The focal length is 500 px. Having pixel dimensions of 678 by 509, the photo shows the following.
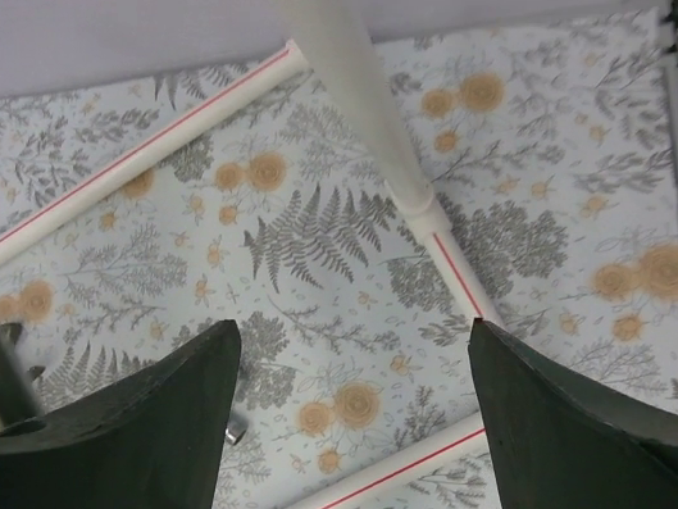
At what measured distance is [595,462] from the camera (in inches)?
2.79

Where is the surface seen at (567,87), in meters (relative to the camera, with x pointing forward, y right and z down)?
(0.439, 0.202, -0.147)

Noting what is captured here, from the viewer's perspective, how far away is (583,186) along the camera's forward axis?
420 millimetres

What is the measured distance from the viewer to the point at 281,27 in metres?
0.494

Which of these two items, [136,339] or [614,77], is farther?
[136,339]

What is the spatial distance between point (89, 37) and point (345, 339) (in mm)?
385

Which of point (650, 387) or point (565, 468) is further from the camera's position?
point (650, 387)

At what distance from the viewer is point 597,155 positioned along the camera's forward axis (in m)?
0.422

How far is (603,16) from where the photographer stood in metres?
0.442

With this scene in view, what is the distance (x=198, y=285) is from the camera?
49.9 centimetres

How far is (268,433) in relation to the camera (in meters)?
0.454

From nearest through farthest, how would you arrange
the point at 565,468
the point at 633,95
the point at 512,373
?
the point at 565,468 → the point at 512,373 → the point at 633,95

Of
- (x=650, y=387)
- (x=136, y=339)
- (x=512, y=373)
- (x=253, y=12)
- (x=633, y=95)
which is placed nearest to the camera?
(x=512, y=373)

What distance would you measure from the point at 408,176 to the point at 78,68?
1.368 ft

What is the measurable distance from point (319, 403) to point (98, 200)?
1.058 feet

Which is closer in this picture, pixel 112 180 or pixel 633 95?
pixel 633 95

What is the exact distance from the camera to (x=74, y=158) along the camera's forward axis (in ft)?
1.856

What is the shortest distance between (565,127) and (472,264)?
5.72 inches

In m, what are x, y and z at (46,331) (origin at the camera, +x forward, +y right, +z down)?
(0.536, -0.308, 0.082)

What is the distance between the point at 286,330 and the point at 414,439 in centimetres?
15.0

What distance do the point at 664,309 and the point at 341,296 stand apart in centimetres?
26.8

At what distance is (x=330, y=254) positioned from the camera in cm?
46.9

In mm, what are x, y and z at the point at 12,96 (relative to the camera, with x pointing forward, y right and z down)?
(605, -381, -183)
